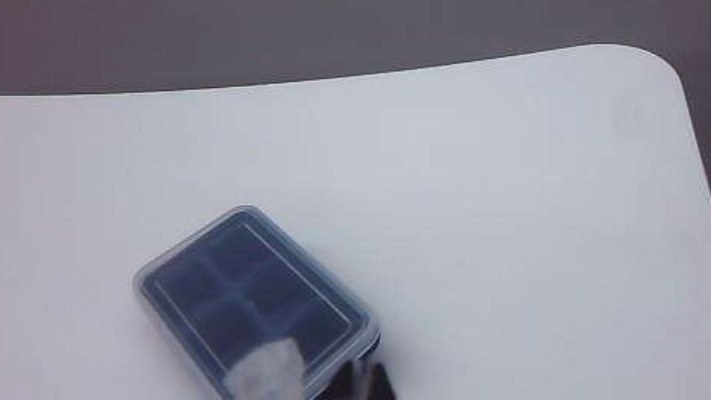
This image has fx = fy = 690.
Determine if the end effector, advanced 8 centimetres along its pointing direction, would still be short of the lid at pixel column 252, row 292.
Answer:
yes
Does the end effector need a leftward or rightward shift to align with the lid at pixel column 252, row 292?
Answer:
From what I can see, left.
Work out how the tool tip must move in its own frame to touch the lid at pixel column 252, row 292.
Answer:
Move 7.3 centimetres left, 15.5 centimetres down and 16.0 centimetres forward.
